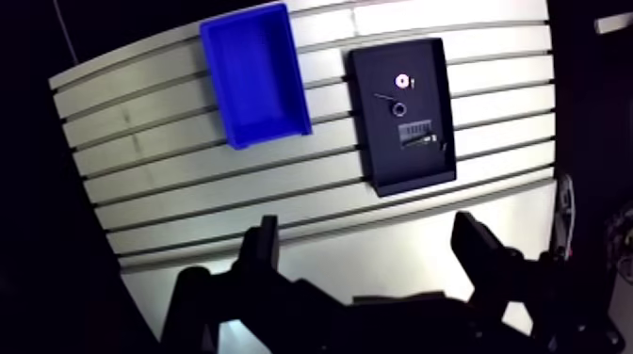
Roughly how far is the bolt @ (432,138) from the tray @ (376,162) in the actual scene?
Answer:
8.9 cm
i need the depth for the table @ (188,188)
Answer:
52.4 cm
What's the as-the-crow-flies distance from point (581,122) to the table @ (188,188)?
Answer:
185.5 cm
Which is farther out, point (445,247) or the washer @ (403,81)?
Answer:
point (445,247)
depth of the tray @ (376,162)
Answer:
51.2 cm
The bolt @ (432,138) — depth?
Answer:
49.2 cm
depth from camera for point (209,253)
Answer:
56.5 cm
